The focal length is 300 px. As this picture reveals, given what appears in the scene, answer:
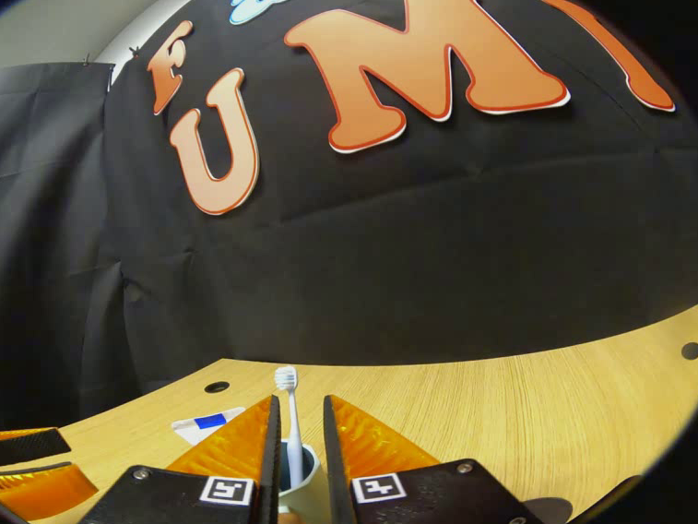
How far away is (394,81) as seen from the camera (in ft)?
1.153

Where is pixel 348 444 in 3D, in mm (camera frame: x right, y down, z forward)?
(3, 80, 95)

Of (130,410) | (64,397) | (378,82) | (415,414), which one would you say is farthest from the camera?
(64,397)

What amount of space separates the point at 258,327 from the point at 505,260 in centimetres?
50.7

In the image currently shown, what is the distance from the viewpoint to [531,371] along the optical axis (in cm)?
33.2

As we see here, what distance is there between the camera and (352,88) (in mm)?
381

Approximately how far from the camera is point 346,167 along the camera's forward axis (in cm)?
43.5

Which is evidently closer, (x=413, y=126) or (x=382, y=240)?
(x=413, y=126)

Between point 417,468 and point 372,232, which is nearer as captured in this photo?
point 417,468

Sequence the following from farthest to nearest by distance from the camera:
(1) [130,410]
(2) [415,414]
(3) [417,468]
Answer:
(1) [130,410] → (2) [415,414] → (3) [417,468]

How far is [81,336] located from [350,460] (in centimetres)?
93.9

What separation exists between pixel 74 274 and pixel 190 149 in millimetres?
559

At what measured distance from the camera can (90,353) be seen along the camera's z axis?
58.8cm

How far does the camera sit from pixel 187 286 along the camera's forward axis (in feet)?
2.239

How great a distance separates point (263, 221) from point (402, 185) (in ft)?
0.899

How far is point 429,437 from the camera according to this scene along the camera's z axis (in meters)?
0.268

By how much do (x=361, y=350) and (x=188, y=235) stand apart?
507 millimetres

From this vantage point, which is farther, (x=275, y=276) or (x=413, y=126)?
(x=275, y=276)

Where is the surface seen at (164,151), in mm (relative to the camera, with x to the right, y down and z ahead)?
(-471, -344, 623)

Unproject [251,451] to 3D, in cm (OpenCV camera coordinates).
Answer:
(-3.2, 8.0, 8.4)

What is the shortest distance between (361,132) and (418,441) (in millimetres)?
463

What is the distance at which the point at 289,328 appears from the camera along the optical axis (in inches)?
22.55

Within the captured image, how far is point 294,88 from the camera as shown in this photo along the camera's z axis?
0.424 metres
